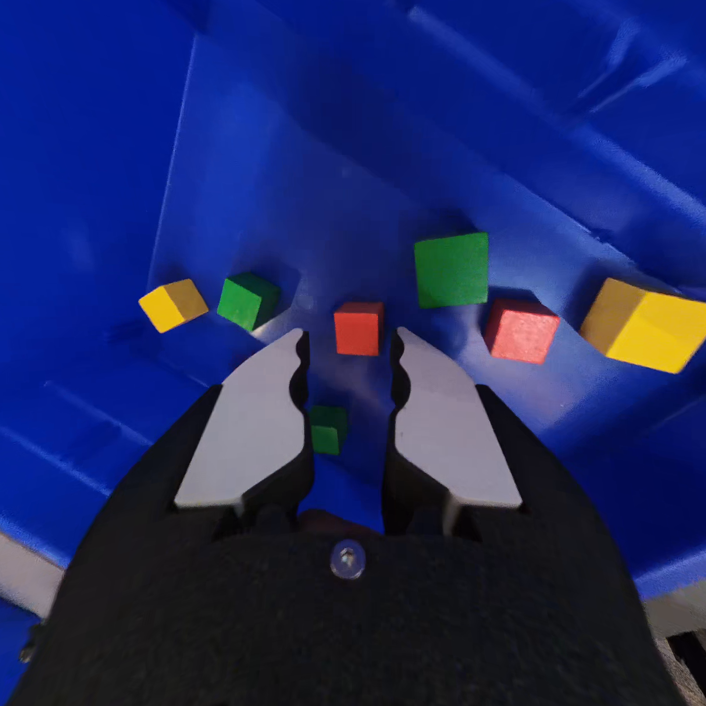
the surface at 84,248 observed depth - 5.2 in
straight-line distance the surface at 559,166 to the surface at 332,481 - 7.4 in
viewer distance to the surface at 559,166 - 3.4 in
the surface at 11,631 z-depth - 13.9 in
